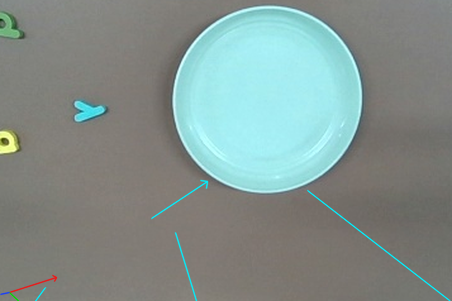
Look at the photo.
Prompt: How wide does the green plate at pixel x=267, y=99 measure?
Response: ~19.9 cm.

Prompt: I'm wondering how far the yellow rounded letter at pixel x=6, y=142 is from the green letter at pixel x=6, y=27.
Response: ~12.8 cm.

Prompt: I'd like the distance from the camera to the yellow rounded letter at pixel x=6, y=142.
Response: ~54.9 cm.

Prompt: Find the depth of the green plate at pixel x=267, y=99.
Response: ~53.4 cm.

